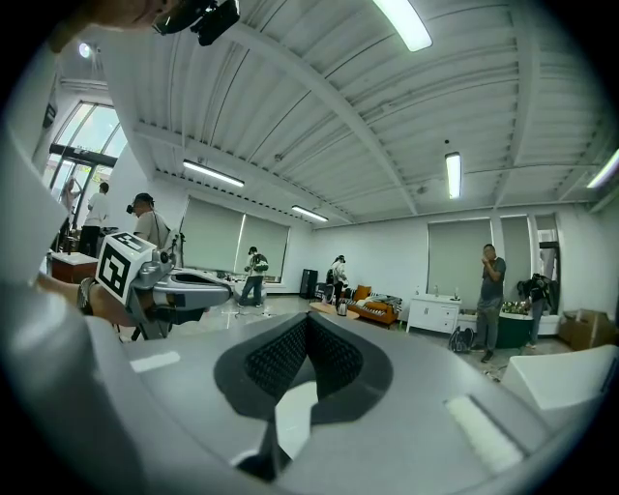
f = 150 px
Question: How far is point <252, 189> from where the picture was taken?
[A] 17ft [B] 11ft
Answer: B

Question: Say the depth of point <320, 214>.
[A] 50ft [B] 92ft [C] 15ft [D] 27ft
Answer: C

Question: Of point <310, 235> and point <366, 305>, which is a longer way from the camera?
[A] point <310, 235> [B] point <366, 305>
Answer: A

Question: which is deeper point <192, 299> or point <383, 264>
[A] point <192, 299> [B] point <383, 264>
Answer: B

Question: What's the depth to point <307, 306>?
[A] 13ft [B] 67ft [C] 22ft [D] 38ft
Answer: A

